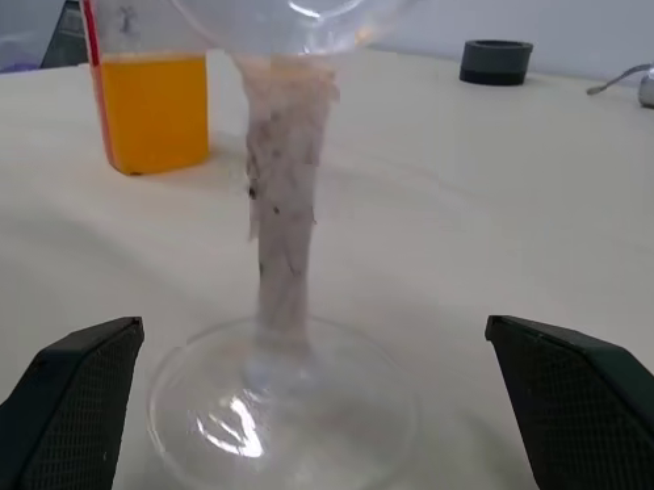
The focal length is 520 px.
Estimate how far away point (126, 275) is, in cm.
19.6
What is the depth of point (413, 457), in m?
0.118
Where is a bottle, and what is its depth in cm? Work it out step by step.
Location: (146, 54)
Opposite edges: (91, 74), (203, 58)
Apparent size = √((203 − 91)² + (74 − 58)²) = 113 px
Real size ≈ 5.9 cm
Distance = focal length × real size ÷ apparent size = 520 × 5.9 ÷ 113 = 27.2 cm
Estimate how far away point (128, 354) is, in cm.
9.5
